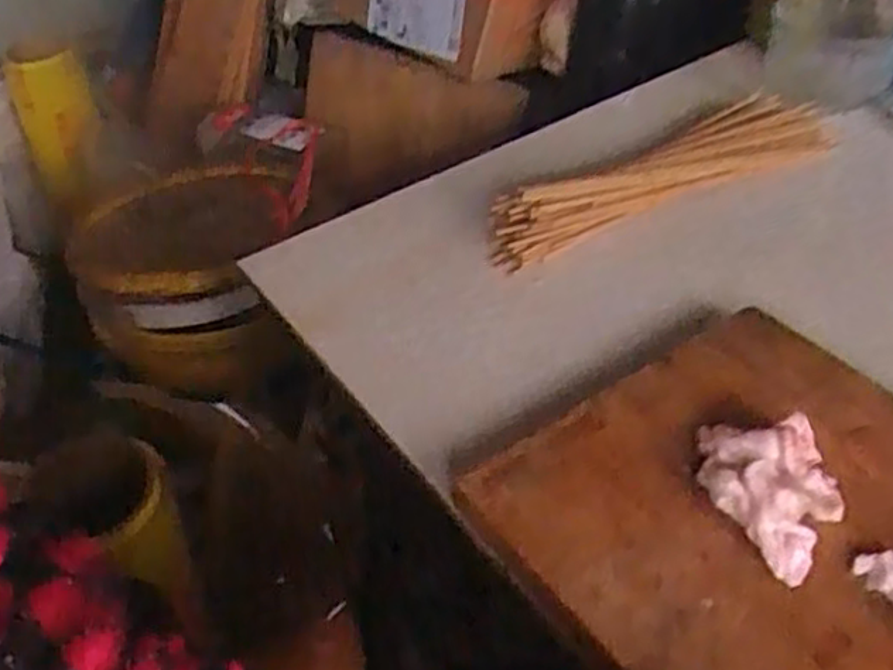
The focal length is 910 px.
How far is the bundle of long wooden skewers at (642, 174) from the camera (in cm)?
61.4
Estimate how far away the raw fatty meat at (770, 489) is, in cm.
40.5
